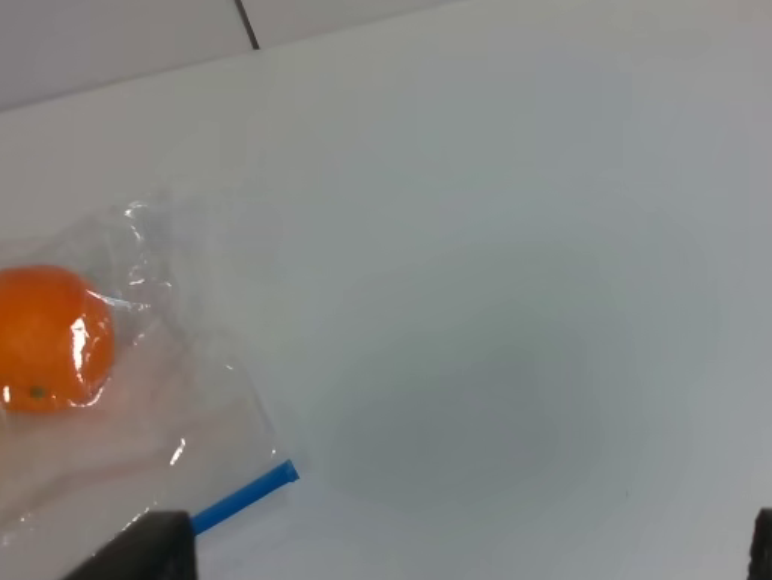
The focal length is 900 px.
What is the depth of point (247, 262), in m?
0.531
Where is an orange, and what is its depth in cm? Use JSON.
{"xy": [36, 336], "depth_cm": 46.7}
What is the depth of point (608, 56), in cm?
58.2
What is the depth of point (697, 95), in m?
0.545
